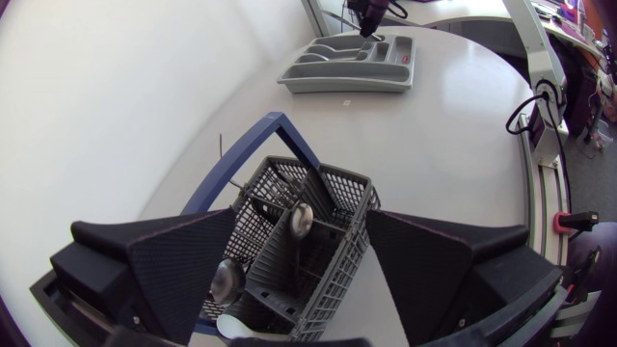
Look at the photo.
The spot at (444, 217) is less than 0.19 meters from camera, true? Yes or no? no
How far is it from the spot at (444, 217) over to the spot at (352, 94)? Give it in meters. approx. 0.358 meters
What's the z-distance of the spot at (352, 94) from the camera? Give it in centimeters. approx. 50.9 centimeters
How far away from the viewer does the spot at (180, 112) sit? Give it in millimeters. approx. 653 millimeters
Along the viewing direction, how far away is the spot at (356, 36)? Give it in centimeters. approx. 62.7 centimeters
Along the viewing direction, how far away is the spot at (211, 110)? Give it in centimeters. approx. 75.2 centimeters
